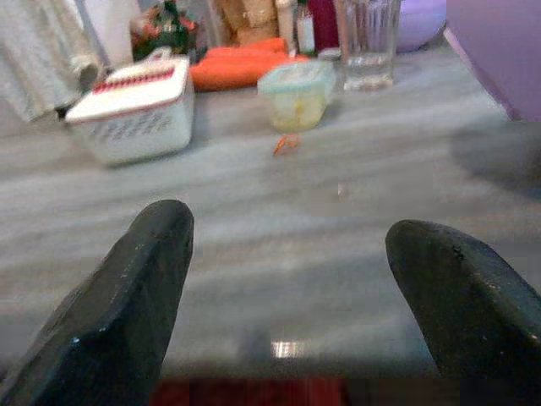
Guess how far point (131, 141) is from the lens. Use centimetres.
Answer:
30.5 cm from the camera.
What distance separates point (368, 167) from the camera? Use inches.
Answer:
The depth is 9.7 in.
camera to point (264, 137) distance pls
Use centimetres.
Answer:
Looks like 32.7 cm.
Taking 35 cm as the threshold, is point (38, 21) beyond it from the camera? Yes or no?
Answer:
Yes
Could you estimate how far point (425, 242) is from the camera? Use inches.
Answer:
It's 3.4 in away.
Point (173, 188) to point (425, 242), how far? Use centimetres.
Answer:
21.9 cm
